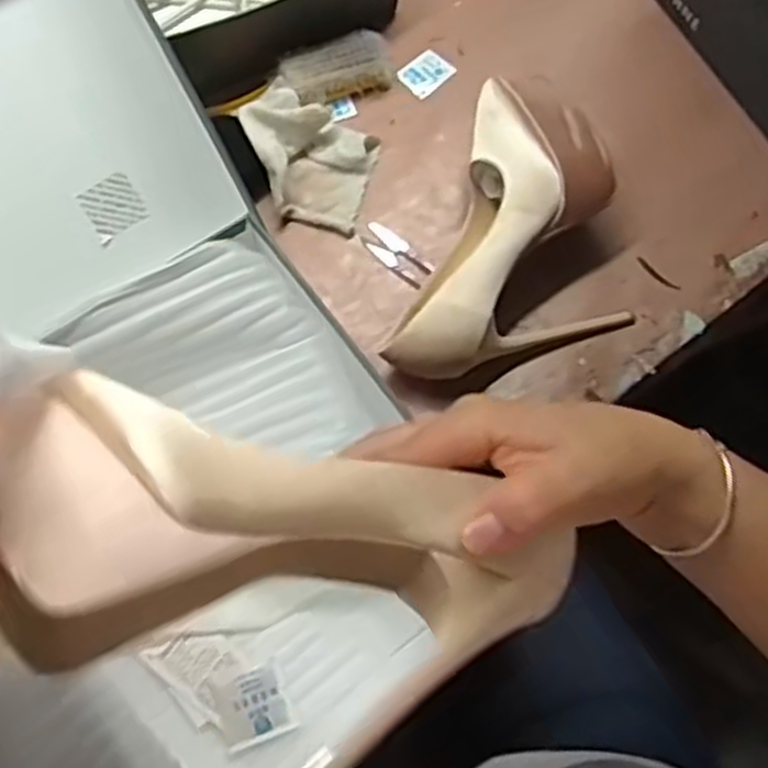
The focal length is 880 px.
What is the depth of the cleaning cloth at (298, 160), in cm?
72.5
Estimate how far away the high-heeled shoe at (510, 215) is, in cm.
66.3
